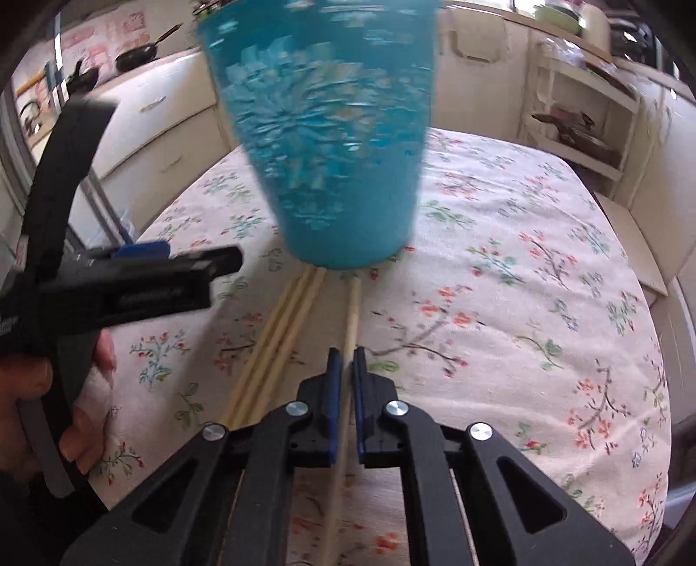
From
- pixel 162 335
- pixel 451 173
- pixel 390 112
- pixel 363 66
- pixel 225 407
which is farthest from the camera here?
pixel 451 173

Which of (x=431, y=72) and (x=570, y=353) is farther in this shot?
(x=570, y=353)

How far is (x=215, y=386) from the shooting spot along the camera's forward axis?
125 millimetres

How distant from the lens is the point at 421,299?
0.152m

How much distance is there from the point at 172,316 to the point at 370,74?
0.607 ft

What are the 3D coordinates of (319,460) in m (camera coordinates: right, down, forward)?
(-0.009, 0.049, 0.066)

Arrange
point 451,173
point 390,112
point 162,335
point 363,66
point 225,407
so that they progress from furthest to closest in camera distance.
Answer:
1. point 451,173
2. point 162,335
3. point 225,407
4. point 390,112
5. point 363,66

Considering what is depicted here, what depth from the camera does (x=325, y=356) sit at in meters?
0.135

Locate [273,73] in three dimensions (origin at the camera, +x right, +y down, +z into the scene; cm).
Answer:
(-2.8, -8.2, 7.3)

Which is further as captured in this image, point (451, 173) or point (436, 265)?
point (451, 173)

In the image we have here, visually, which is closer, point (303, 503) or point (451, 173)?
point (303, 503)

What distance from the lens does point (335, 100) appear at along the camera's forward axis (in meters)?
0.084

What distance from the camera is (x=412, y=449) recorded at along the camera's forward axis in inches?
2.40

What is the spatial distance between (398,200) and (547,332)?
118 millimetres

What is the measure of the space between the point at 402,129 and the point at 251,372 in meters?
0.142

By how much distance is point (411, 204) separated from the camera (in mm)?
155

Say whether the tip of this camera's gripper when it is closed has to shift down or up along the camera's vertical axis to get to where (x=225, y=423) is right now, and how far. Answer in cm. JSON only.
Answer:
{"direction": "down", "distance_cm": 2.9}

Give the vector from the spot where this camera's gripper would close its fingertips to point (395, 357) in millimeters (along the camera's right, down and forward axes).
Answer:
(22, -3, 1)

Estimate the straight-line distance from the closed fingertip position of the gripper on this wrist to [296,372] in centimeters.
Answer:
2.8

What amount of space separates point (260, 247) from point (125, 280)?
12.3 cm

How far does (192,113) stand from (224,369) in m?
1.428

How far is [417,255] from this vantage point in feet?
0.571

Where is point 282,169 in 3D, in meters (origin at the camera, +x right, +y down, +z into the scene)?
(-0.031, -0.058, 0.115)

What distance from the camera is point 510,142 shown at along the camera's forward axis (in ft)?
2.637

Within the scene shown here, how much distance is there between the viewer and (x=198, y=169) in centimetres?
116.3

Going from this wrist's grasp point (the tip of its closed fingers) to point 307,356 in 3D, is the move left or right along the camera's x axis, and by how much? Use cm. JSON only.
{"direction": "left", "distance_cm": 2.2}

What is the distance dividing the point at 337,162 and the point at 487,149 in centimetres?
27.7
